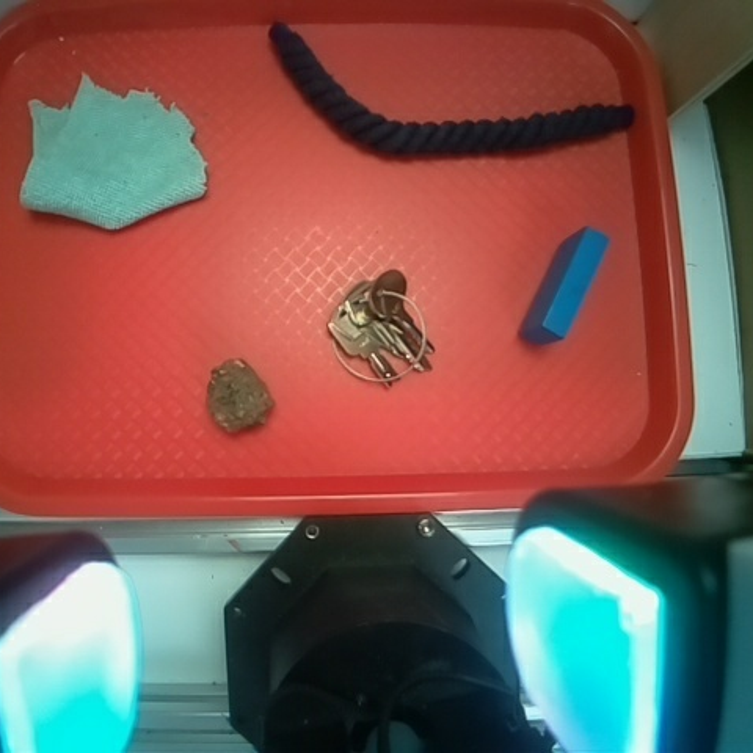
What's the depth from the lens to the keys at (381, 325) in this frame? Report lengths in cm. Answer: The keys at (381, 325) sits about 28.1 centimeters away.
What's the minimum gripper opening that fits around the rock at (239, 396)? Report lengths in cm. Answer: Something like 3.1 centimeters.
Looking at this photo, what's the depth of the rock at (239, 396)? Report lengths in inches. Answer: The rock at (239, 396) sits about 10.2 inches away.
